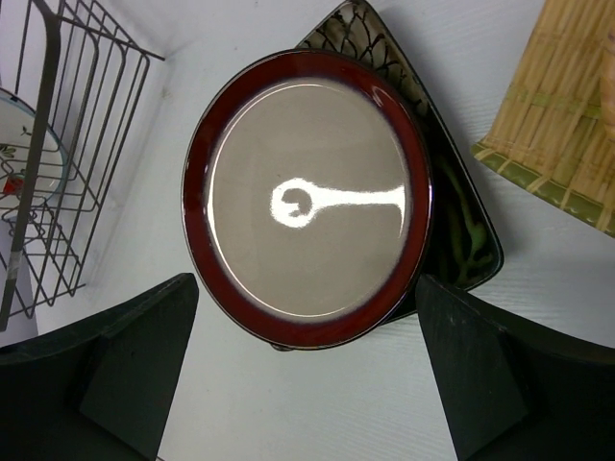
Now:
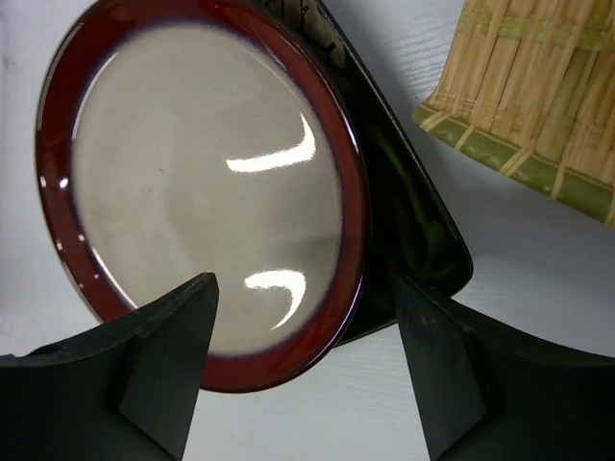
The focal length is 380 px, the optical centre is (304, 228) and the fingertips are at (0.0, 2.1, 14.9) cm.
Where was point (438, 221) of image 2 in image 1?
[481, 225]
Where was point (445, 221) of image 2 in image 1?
[487, 225]
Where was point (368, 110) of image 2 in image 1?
[439, 146]
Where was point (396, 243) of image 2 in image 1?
[448, 241]
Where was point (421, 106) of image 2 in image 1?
[476, 144]
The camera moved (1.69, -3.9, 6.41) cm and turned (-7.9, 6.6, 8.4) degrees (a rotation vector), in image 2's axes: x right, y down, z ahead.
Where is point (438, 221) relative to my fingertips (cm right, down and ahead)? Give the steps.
Match in image 1: (481, 225)
Lens distortion: small
Without the rotation = (481, 225) rotated by (7.9, -6.6, -8.4) degrees = (426, 152)
Shift in y = 152 - 221 = -69 px
Pixels from centre = 152 - 228 = -76 px
Depth = (focal length * move down - pixels from centre * move ahead) / shift = (380 * (-3.9) - (-76) * 6.41) / (-69) = (-1482 - (-487.16)) / (-69) = -994.84 / (-69) = 14.4 cm
Right of the camera = (x - centre x) * depth / focal length = (438 - 304) * 14.4 / 380 = 5.1 cm
Down from the camera = (y - centre y) * depth / focal length = (221 - 228) * 14.4 / 380 = -0.3 cm
Offset = (right, down, depth) - fingertips = (5.1, -0.3, 14.4) - (0.0, 2.1, 14.9) = (5.1, -2.4, -0.5) cm
If I closed now, would that point be between the fingertips? no
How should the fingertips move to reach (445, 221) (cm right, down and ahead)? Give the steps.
Match in image 1: (487, 225)
Lens distortion: small
Without the rotation = (487, 225) rotated by (7.9, -6.6, -8.4) degrees = (432, 151)
Shift in y = 151 - 221 = -70 px
Pixels from centre = 151 - 228 = -77 px
Depth = (focal length * move down - pixels from centre * move ahead) / shift = (380 * (-3.9) - (-77) * 6.41) / (-70) = (-1482 - (-493.57)) / (-70) = -988.43 / (-70) = 14.1 cm
Right of the camera = (x - centre x) * depth / focal length = (445 - 304) * 14.1 / 380 = 5.2 cm
Down from the camera = (y - centre y) * depth / focal length = (221 - 228) * 14.1 / 380 = -0.3 cm
Offset = (right, down, depth) - fingertips = (5.2, -0.3, 14.1) - (0.0, 2.1, 14.9) = (5.2, -2.4, -0.8) cm
If I closed now, would that point be between the fingertips? no
